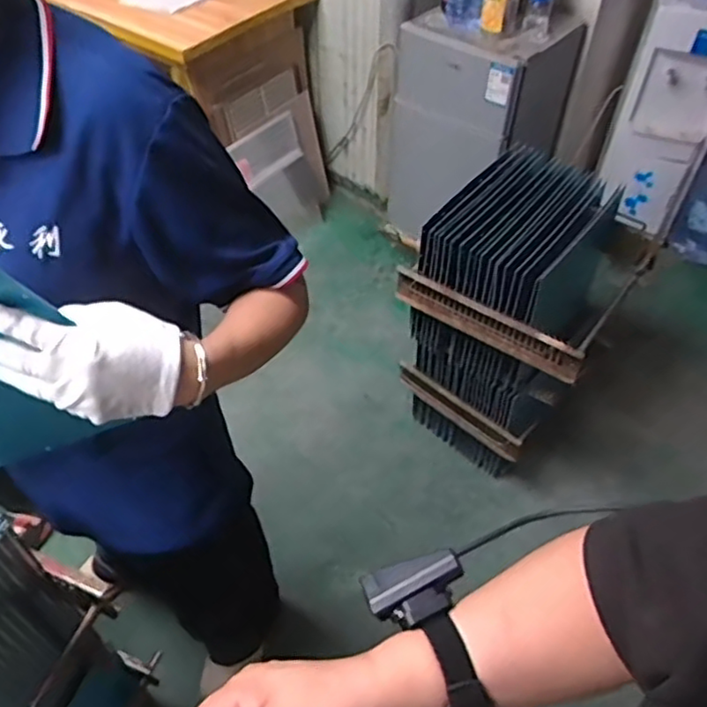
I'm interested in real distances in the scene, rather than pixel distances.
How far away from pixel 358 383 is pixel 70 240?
127.9 cm

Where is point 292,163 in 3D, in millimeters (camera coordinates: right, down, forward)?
(-207, -641, 2179)

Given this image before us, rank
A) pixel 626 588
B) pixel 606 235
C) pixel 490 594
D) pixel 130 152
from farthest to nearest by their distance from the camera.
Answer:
pixel 606 235, pixel 130 152, pixel 490 594, pixel 626 588

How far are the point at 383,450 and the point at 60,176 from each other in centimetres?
122.3

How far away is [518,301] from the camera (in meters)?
1.231

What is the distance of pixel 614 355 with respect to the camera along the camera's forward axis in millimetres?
1702

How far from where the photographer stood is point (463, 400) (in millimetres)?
1526

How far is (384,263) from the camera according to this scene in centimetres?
214.0

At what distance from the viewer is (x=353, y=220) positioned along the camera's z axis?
7.514ft

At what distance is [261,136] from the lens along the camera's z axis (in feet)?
6.660

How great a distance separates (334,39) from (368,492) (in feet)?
4.635

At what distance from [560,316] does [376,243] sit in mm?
781

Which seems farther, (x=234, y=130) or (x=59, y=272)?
(x=234, y=130)

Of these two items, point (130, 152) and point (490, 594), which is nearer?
point (490, 594)

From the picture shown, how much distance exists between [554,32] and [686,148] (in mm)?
650

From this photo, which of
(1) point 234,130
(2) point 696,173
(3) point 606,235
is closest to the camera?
(3) point 606,235

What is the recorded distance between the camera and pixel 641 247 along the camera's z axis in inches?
57.46

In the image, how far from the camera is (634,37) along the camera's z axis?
2082 mm

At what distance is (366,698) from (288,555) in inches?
42.84

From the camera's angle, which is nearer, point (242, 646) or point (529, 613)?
point (529, 613)

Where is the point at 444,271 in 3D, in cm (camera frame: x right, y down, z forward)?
(18.0, -16.1, 127.7)

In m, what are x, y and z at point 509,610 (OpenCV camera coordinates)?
(0.099, 0.164, 0.413)

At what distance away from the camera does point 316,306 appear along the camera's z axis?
2.033m
